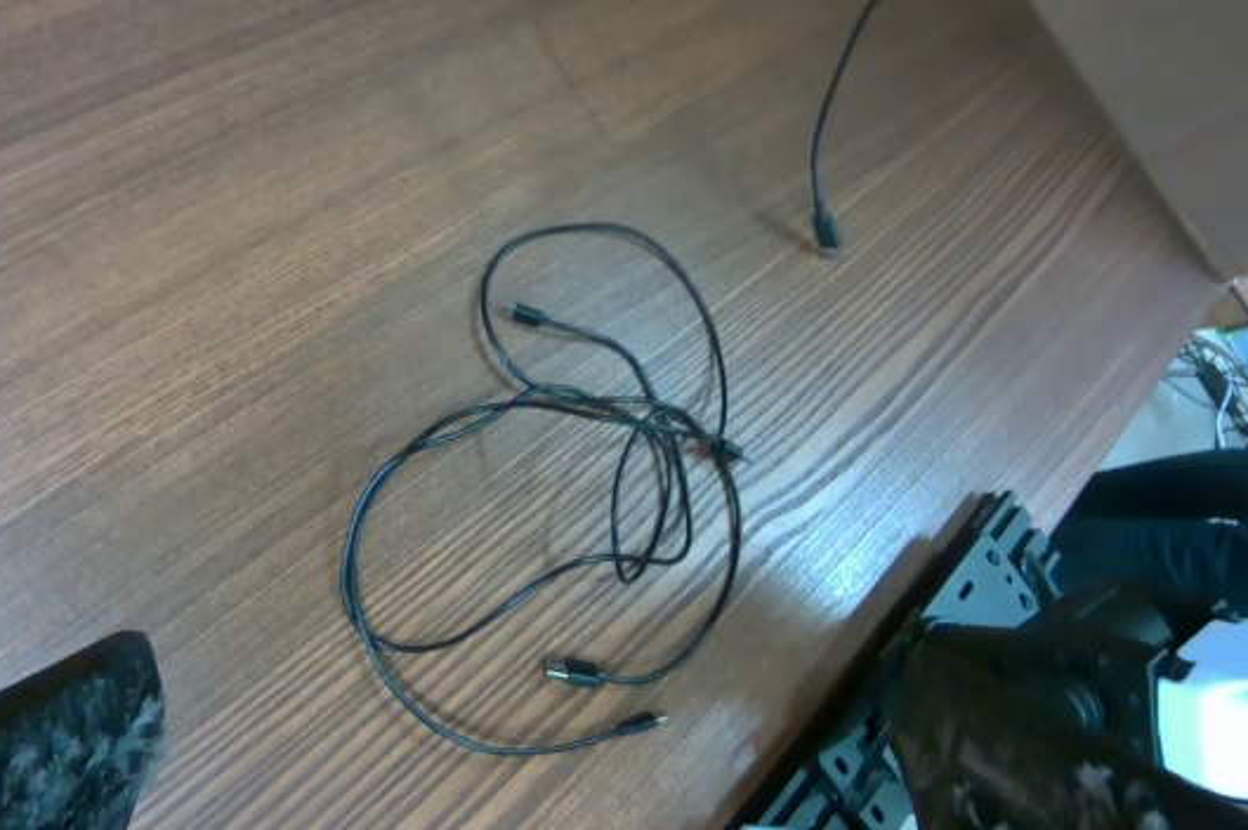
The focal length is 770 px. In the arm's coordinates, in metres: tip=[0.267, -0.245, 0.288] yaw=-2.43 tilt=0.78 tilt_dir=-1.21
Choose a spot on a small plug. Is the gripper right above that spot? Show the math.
Small plug: at (574, 673)
Going straight down, the gripper lands at: (334, 626)
Gap right in the image ≈ 0.126 m
Gap up in the image ≈ -0.024 m
Image right, in the arm's axes = (cos(yaw), sin(yaw)) = (cos(-2.43), sin(-2.43)) = (-0.757, -0.653)
Image up, in the arm's axes = (-sin(yaw), cos(yaw)) = (0.653, -0.757)
Move = gap right × image right + gap up × image up = 0.126 × (-0.757, -0.653) + (-0.024) × (0.653, -0.757) = (-0.111, -0.064) m
New position = tip + move = (0.267, -0.245) + (-0.111, -0.064) = (0.156, -0.309) m
Length of the move = √((-0.111)² + (-0.064)²) = 0.128 m
Lined up (within 0.02 m)? 0.128 ≥ 0.02, so no
